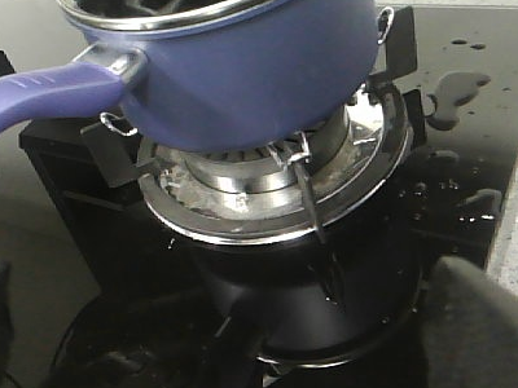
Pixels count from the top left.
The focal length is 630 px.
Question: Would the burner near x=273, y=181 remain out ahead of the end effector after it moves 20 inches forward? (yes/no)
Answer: no

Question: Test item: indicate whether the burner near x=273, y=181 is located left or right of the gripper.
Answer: I'm going with right.

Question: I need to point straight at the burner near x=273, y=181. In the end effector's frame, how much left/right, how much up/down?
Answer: Go 1.1 inches to the right and 3.1 inches down.

